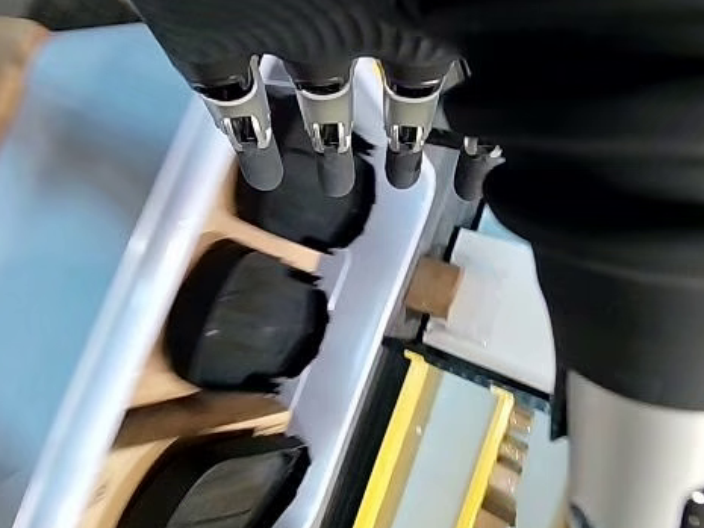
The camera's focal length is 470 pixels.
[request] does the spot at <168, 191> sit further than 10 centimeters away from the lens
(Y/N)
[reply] Y
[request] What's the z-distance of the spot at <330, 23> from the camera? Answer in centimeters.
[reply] 7.9 centimeters
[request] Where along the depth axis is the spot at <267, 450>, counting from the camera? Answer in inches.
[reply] 17.8 inches
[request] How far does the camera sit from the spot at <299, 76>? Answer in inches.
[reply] 5.0 inches
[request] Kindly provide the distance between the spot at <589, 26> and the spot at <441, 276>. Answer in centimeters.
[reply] 147.0 centimeters
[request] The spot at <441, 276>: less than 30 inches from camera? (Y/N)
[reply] N
